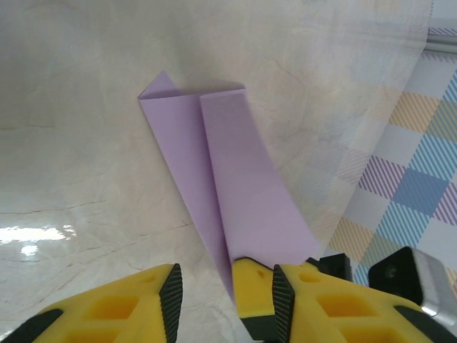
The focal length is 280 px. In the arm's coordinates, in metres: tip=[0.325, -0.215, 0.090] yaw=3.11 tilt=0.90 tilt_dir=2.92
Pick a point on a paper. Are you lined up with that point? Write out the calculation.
Paper: at (262, 236)
Going straight down, the gripper lands at: (104, 192)
Offset right in the image: about 0.067 m
Offset up in the image: about -0.053 m
Image right, in the arm's axes = (cos(yaw), sin(yaw)) = (cos(3.11), sin(3.11)) = (-1.000, 0.032)
Image up, in the arm's axes = (-sin(yaw), cos(yaw)) = (-0.032, -1.000)
Move = offset right * image right + offset up * image up = 0.067 * (-1.000, 0.032) + (-0.053) * (-0.032, -1.000) = (-0.065, 0.055) m
Goal = tip + move = (0.325, -0.215) + (-0.065, 0.055) = (0.260, -0.160) m
Distance to move = sqrt((-0.065)^2 + 0.055^2) = 0.085 m
Lined up (within 0.02 m)? 0.085 >= 0.02, so no
